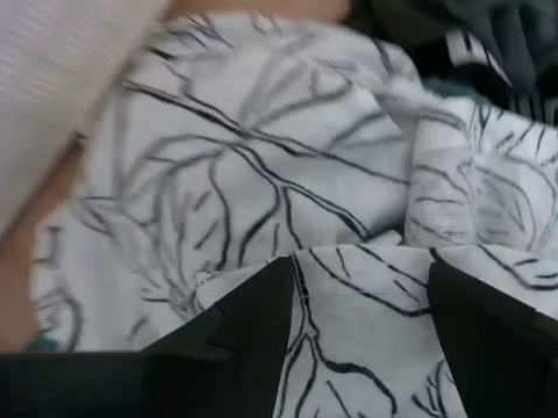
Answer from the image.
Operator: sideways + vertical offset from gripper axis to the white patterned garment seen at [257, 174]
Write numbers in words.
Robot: three centimetres left; two centimetres up
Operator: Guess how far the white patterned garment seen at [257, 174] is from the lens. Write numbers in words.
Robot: thirteen centimetres
